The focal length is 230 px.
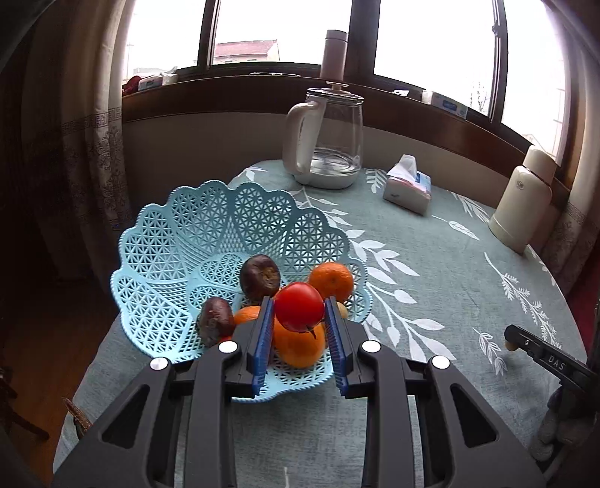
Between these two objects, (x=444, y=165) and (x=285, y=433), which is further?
(x=444, y=165)

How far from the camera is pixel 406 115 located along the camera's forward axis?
1.683 ft

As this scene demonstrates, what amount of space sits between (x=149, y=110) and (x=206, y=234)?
0.704 metres

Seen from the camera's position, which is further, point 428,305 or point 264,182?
point 264,182

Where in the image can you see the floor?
[49,338]

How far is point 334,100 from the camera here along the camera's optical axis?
343 mm

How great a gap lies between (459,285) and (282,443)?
0.947 feet

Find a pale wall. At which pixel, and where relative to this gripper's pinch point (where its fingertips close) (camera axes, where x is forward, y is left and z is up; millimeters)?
[210, 150], offset (516, 275, 335)

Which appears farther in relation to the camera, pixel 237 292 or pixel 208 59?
pixel 208 59

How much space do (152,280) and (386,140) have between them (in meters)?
0.637

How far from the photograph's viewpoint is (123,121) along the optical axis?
596 millimetres

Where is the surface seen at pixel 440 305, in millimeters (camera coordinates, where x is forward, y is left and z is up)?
(235, -173, -72)

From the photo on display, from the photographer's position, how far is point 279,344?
14.8 cm

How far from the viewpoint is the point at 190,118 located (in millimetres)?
590

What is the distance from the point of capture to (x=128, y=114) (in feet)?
1.902

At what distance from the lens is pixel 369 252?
0.296m

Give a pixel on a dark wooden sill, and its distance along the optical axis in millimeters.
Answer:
(431, 113), 488 millimeters

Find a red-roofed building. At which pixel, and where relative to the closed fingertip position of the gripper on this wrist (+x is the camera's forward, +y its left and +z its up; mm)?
(244, 51), offset (451, 189, 722)

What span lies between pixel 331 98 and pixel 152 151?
67.6 cm

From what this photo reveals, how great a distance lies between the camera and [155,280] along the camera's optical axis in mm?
173

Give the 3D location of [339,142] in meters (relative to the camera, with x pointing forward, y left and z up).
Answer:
(0.410, -0.080, 0.201)
